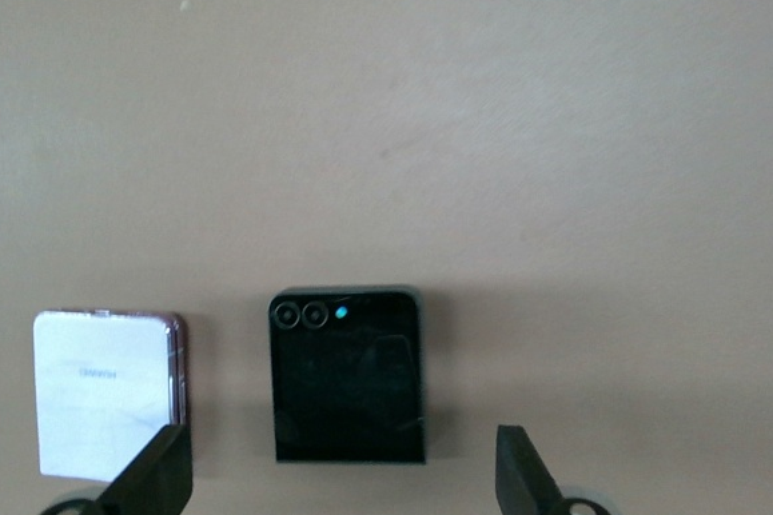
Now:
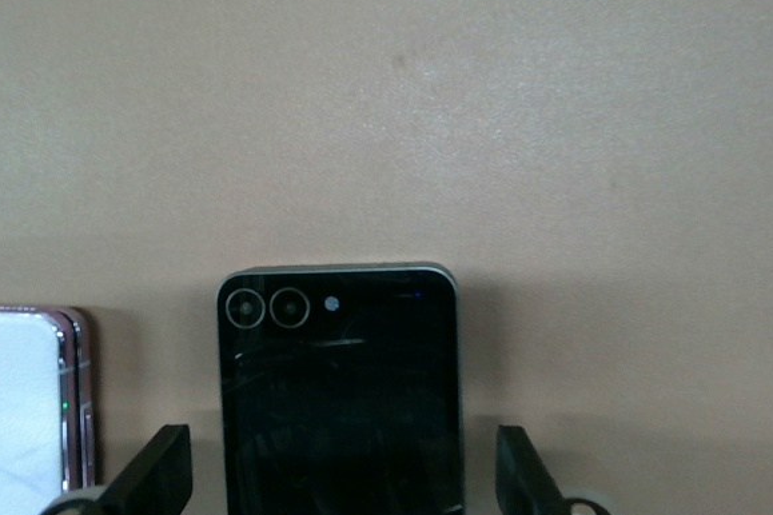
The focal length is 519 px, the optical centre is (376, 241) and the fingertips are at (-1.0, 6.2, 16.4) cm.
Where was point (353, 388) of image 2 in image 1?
[355, 365]
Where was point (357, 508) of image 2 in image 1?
[358, 441]
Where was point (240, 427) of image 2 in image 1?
[284, 390]
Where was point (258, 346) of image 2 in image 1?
[294, 339]
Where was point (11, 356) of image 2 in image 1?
[137, 344]
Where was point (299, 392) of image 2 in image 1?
[321, 368]
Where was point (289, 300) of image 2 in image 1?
[314, 310]
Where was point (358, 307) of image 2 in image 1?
[358, 314]
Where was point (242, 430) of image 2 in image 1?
[285, 392]
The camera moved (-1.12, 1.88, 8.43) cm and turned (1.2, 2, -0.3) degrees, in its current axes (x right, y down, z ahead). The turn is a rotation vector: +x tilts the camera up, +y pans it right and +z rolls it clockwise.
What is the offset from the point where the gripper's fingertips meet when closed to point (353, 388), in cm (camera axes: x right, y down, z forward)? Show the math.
Match in image 1: (355, 365)
Lens distortion: small
Without the rotation = (355, 365) rotated by (-1.2, -2, 0.3) degrees = (336, 377)
Disparity in x = 336 - 353 = -17 px
Pixels from centre = 336 - 376 = -40 px
Depth = (focal length * move right - pixels from centre * move ahead) / disparity = (519 * (-1.12) - (-40) * 8.43) / (-17) = (-581.28 - (-337.2)) / (-17) = -244.08 / (-17) = 14.4 cm
Right of the camera = (x - centre x) * depth / focal length = (353 - 376) * 14.4 / 519 = -0.6 cm
Down from the camera = (y - centre y) * depth / focal length = (388 - 241) * 14.4 / 519 = 4.1 cm
From the fingertips = (right, down, depth) - fingertips = (-0.6, 4.1, 14.4) - (-1.0, 6.2, 16.4) = (0.4, -2.1, -2.0) cm
Between the fingers? no
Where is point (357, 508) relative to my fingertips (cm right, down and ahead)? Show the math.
Match in image 1: (358, 441)
Lens distortion: small
Without the rotation = (358, 441) rotated by (-1.2, -2, 0.3) degrees = (339, 454)
Disparity in y = 454 - 508 = -54 px
Pixels from centre = 454 - 241 = 213 px
Depth = (focal length * move down - pixels from centre * move ahead) / disparity = (519 * 1.88 - 213 * 8.43) / (-54) = (975.72 - 1795.59) / (-54) = -819.87 / (-54) = 15.2 cm
Right of the camera = (x - centre x) * depth / focal length = (357 - 376) * 15.2 / 519 = -0.6 cm
Down from the camera = (y - centre y) * depth / focal length = (508 - 241) * 15.2 / 519 = 7.8 cm
From the fingertips = (right, down, depth) - fingertips = (-0.6, 7.8, 15.2) - (-1.0, 6.2, 16.4) = (0.4, 1.6, -1.2) cm
Between the fingers? maybe
